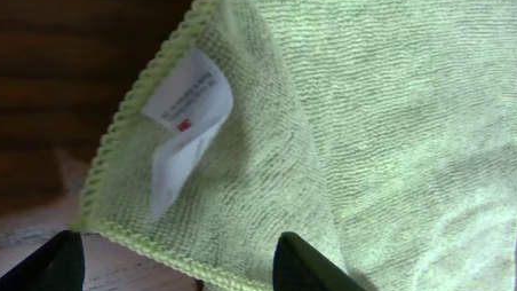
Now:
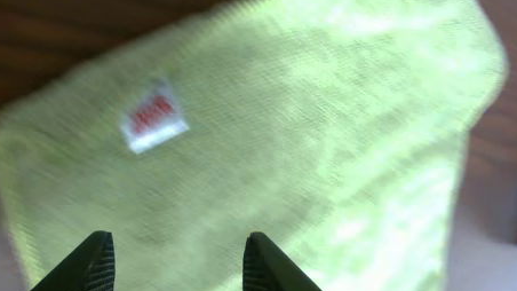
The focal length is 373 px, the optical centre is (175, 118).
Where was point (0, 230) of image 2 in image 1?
out of view
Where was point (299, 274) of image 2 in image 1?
on the gripper
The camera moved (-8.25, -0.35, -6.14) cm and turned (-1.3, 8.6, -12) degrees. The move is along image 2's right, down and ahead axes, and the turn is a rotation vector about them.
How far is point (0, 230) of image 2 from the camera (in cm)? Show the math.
Match in image 1: out of view, so can't triangulate
Depth by eye ≈ 11.9 cm
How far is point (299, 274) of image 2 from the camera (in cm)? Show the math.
Match in image 1: it moves with the camera, so can't triangulate
Depth by eye ≈ 7.1 cm
